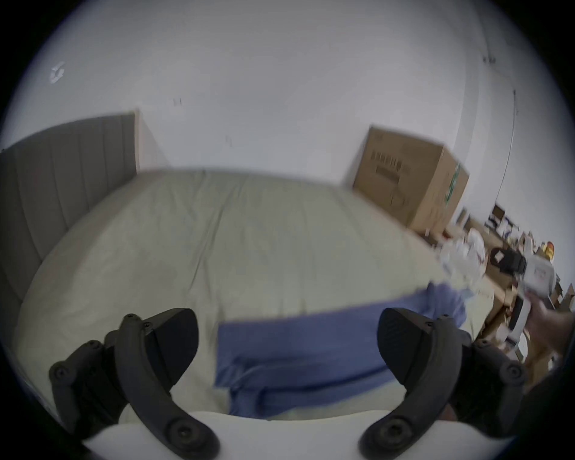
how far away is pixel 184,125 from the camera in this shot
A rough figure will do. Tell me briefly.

Maybe 74 centimetres.

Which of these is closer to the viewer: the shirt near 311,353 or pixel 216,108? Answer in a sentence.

That would be the shirt near 311,353.

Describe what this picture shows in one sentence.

A wide-angle view from a gripper shows a blue-purple piece of fabric lying on a pale bed, with a cardboard box and assorted clutter off to the right.

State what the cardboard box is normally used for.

Storing or shipping things

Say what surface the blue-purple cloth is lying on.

It is lying on a bed with a pale, plain cover.

